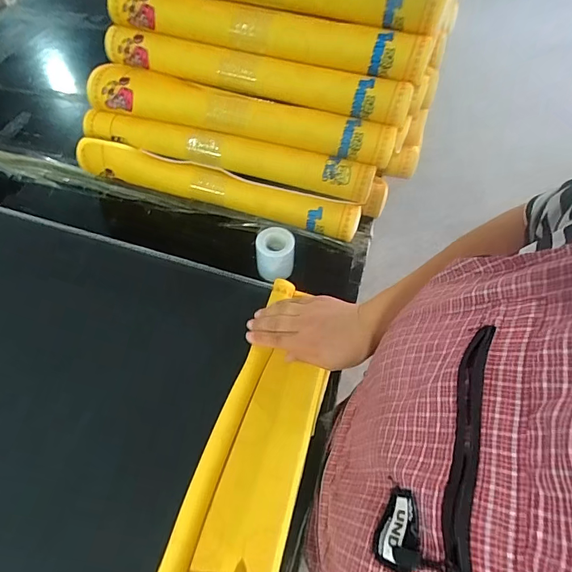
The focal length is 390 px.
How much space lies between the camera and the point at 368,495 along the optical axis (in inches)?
10.23

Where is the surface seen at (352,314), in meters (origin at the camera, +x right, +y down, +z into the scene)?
(0.080, 0.034, 0.491)

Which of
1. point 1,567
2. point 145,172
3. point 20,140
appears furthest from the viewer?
point 20,140

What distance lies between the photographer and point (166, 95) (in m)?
0.627

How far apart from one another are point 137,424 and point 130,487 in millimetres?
73

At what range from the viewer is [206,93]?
2.074 feet

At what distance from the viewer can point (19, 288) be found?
0.618m

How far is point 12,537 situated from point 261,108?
653mm

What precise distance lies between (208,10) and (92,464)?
691mm

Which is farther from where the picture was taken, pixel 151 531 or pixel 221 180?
pixel 221 180

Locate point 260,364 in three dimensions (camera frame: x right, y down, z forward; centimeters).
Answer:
(-3.4, 9.9, 50.8)

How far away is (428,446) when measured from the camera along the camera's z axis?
0.749 feet

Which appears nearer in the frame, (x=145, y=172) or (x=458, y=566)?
(x=458, y=566)

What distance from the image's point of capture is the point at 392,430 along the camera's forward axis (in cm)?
25.8

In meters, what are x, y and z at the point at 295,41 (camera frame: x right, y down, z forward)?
(0.014, -0.378, 0.582)

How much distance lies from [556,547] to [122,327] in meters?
0.513

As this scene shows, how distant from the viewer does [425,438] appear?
23.2 cm

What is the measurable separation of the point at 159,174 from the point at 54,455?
0.456 m

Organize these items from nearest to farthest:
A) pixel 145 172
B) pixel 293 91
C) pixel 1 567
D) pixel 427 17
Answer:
pixel 1 567 → pixel 427 17 → pixel 293 91 → pixel 145 172

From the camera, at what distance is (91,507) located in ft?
1.563

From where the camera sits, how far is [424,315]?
0.966ft

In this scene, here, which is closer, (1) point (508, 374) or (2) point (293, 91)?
(1) point (508, 374)

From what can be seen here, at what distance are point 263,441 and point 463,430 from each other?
0.301 metres
